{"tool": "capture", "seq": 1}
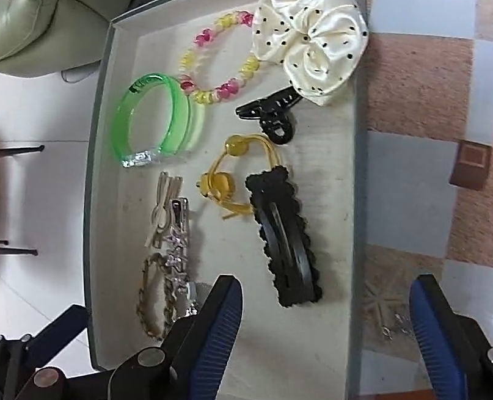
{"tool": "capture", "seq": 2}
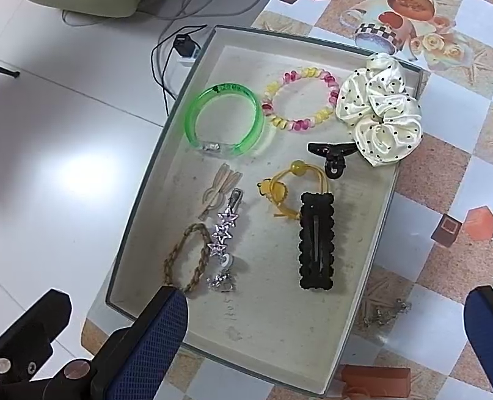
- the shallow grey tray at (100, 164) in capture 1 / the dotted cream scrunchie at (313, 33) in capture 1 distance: 19.9 cm
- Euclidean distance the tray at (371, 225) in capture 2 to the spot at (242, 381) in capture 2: 17.8 cm
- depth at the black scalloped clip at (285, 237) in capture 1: 21.5 cm
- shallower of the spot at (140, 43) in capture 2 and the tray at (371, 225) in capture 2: the tray at (371, 225) in capture 2
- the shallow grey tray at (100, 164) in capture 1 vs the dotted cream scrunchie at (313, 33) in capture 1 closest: the dotted cream scrunchie
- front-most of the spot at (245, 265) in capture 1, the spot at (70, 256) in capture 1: the spot at (245, 265) in capture 1
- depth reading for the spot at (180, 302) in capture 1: 26.2 cm
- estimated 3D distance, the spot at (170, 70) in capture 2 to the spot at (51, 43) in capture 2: 67.2 cm
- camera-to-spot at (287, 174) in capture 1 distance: 21.4 cm
